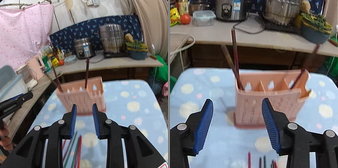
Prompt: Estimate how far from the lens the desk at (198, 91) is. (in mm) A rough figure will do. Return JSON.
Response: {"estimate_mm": 417}

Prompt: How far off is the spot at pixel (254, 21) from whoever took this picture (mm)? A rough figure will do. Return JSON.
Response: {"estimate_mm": 950}

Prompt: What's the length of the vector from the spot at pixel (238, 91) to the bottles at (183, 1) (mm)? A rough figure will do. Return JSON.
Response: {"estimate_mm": 950}

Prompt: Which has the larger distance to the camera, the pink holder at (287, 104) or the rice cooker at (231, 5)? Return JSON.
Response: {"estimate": "rice cooker"}

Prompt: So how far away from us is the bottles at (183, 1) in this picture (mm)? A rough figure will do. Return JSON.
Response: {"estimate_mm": 753}

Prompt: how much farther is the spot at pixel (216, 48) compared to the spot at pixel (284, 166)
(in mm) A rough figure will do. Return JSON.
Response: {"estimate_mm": 487}

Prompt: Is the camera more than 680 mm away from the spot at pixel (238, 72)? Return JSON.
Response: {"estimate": false}

